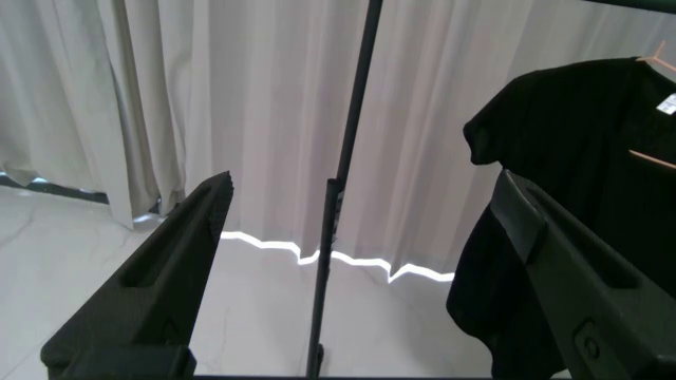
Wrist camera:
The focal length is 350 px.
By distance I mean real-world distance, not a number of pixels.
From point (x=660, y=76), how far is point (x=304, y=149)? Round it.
113 cm.
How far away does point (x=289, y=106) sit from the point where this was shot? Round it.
138 cm.
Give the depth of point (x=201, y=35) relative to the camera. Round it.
126 cm.
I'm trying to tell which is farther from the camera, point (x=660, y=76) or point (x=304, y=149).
Point (x=304, y=149).
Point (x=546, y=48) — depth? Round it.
116 cm.
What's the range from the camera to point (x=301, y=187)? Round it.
153 cm.
